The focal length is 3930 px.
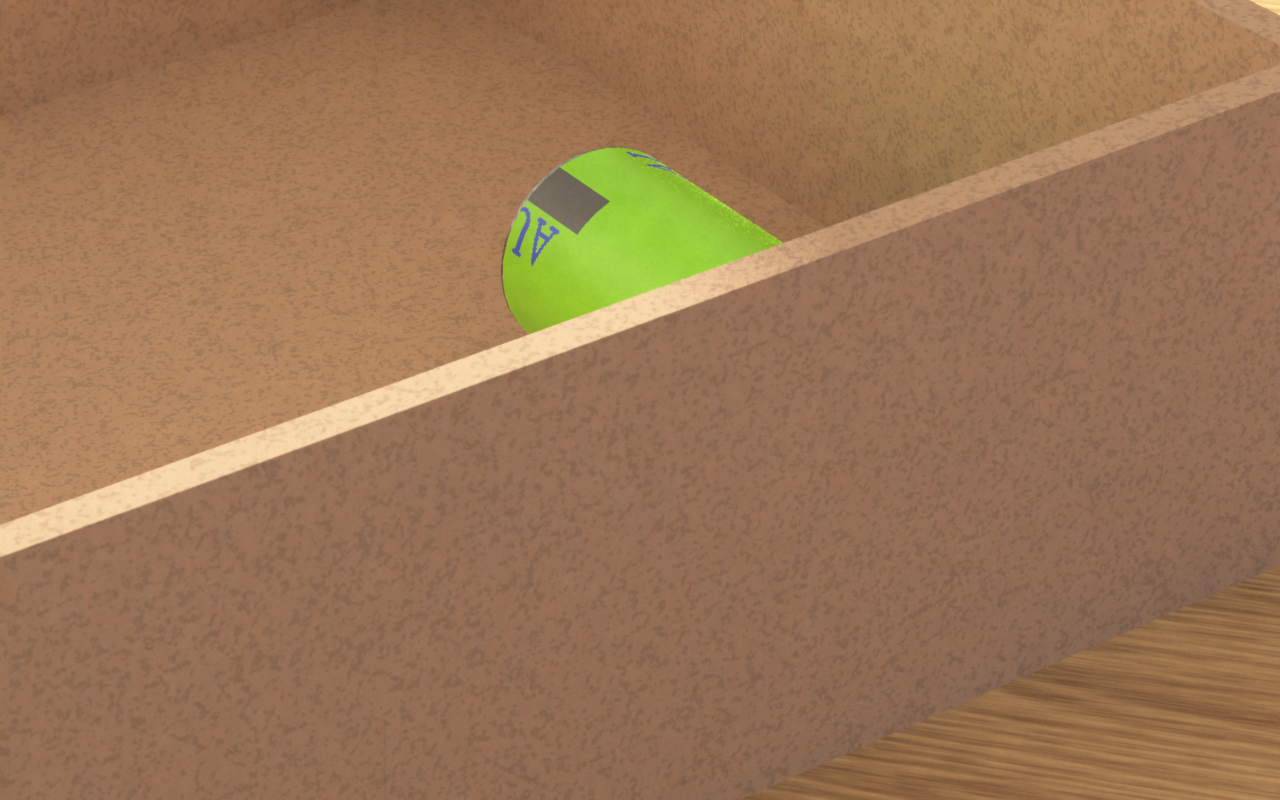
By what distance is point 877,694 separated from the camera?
2.716 feet

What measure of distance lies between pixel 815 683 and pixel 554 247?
164 millimetres

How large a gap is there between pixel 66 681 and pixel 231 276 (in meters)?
0.322

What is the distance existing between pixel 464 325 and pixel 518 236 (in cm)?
5.1

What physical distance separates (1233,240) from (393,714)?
21.1cm

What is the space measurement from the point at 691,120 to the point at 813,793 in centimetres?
29.8

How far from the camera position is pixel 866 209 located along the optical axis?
100.6 cm

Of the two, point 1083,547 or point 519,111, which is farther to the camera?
point 519,111

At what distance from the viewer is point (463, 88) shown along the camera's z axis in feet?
3.639

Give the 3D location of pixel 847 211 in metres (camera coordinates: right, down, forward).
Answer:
(0.054, -0.049, 1.015)

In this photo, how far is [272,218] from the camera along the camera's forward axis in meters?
1.047

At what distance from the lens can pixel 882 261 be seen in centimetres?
77.7

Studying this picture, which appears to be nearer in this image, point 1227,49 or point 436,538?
point 436,538

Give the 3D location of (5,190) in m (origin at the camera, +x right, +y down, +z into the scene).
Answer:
(-0.173, -0.057, 1.070)

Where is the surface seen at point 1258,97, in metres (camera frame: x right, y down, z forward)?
(0.129, -0.063, 0.818)

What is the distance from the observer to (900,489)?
806 mm

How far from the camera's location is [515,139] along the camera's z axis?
1.080 m

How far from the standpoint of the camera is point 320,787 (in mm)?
753

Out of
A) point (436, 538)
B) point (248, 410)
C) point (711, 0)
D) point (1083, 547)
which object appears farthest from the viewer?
point (711, 0)

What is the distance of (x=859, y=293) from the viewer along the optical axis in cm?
77.8

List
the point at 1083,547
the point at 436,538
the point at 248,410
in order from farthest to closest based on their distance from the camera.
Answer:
the point at 248,410, the point at 1083,547, the point at 436,538

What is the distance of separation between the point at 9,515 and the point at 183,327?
9.3 centimetres
